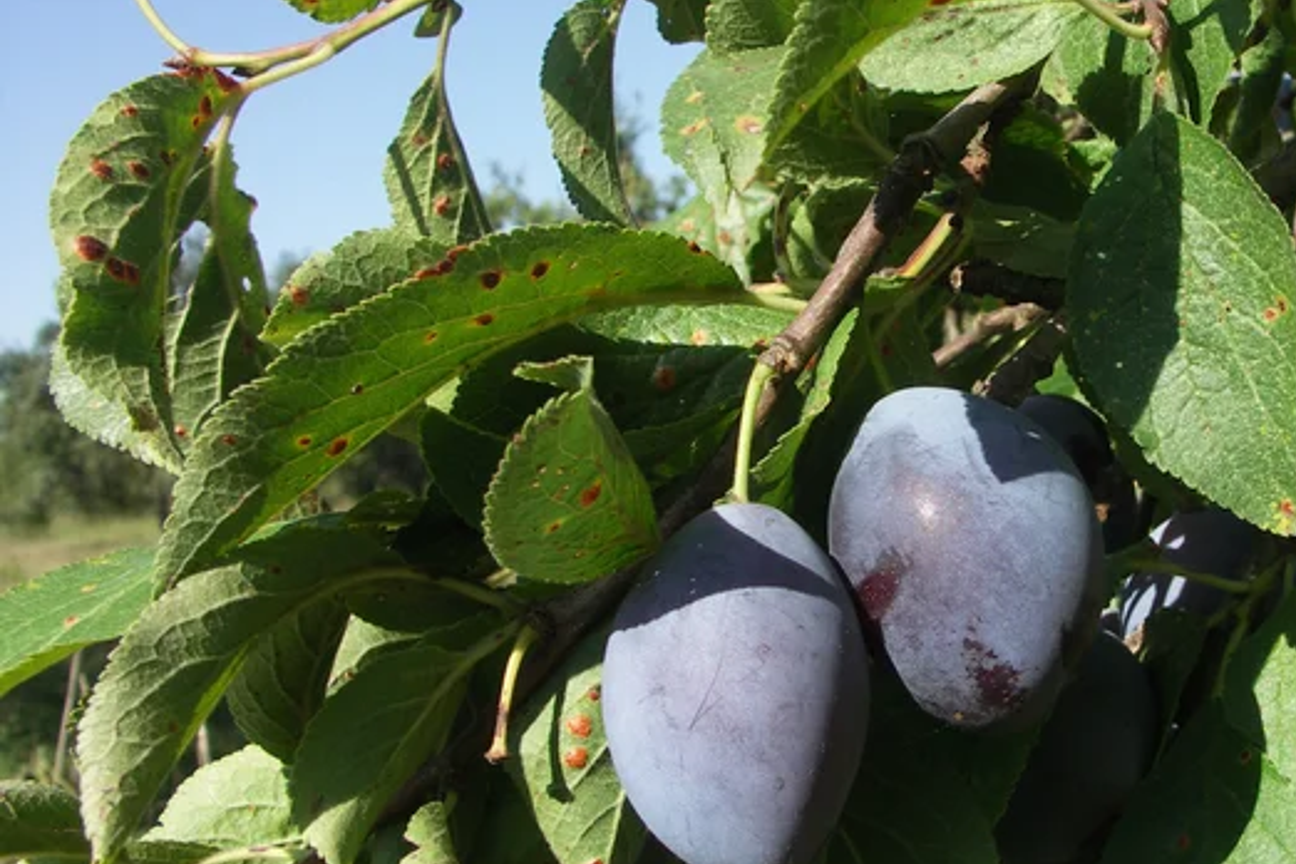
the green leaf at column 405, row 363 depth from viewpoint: 27.6 centimetres
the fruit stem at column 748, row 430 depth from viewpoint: 28.5 centimetres
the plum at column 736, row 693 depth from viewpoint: 26.4 centimetres
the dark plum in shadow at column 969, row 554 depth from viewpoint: 27.5 centimetres
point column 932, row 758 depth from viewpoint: 31.1 centimetres
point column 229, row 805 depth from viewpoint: 34.3 centimetres
